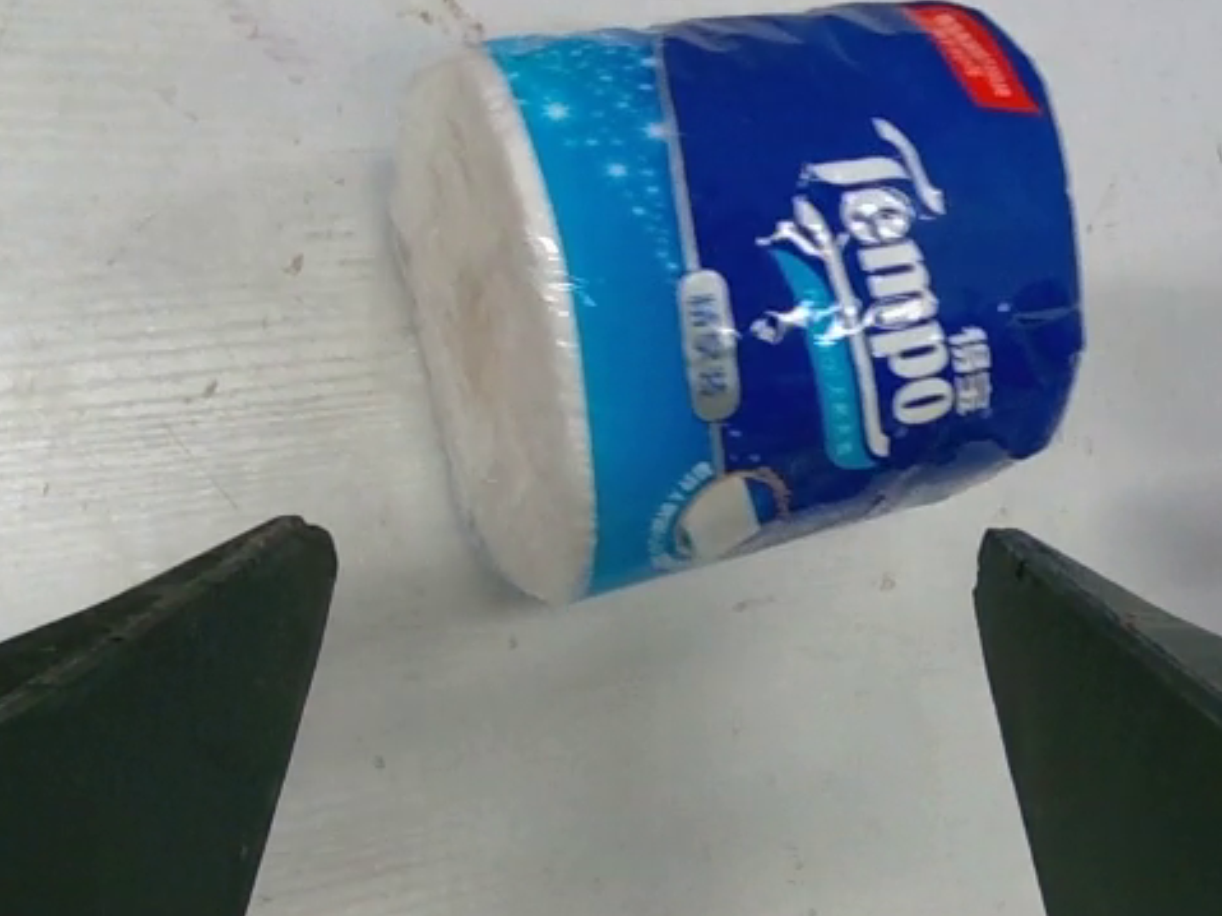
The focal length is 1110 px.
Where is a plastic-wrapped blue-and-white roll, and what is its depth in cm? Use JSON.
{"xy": [733, 215], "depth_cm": 18.1}
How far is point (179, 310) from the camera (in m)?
0.243
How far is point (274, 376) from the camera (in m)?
0.249
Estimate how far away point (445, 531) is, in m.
0.260
